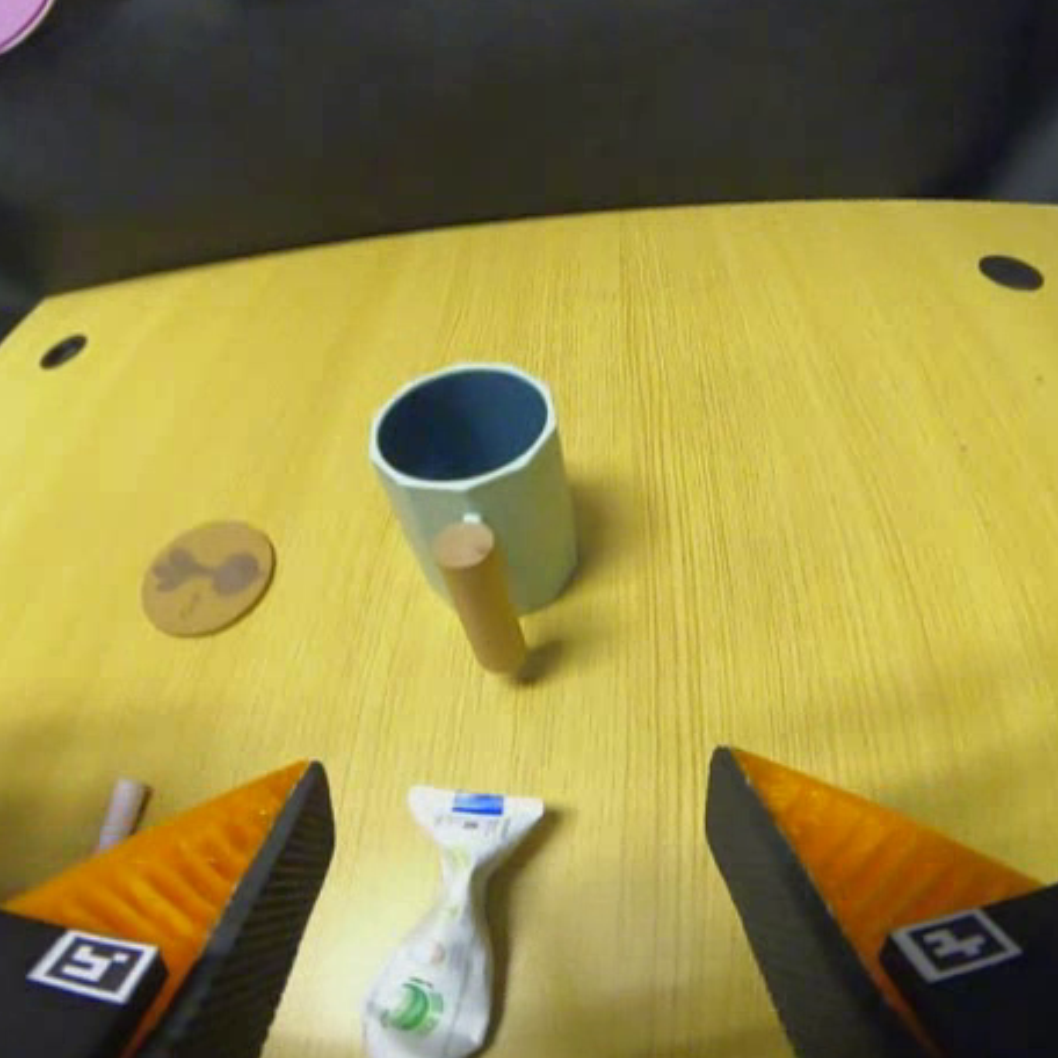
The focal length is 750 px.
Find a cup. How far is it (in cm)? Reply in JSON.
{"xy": [472, 421], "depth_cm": 34.3}
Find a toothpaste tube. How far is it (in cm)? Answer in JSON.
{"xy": [430, 989], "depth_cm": 19.7}
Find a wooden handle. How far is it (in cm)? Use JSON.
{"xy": [472, 567], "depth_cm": 24.4}
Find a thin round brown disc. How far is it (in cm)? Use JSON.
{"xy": [203, 583], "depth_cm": 38.5}
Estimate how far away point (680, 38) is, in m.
0.499
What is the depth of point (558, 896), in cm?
23.2
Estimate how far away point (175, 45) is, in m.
0.488
